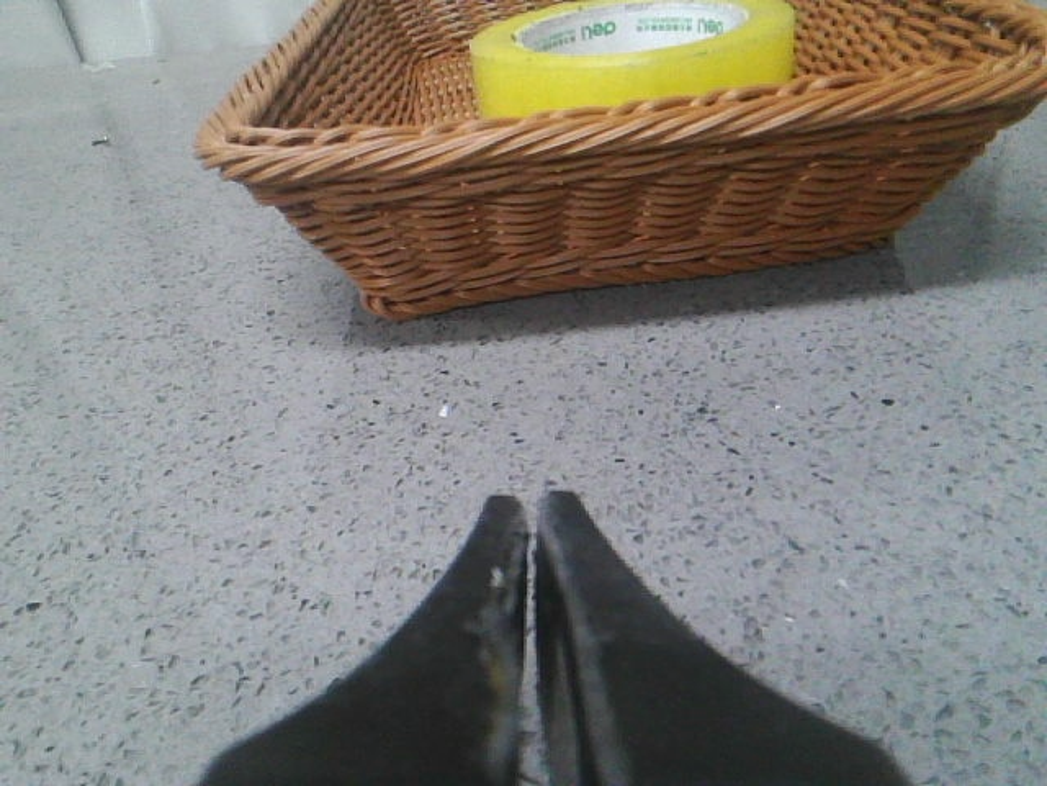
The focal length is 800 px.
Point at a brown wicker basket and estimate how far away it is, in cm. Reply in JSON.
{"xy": [622, 172], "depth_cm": 20.9}
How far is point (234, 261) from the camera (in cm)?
31.4
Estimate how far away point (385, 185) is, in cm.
20.4
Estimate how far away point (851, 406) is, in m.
0.20
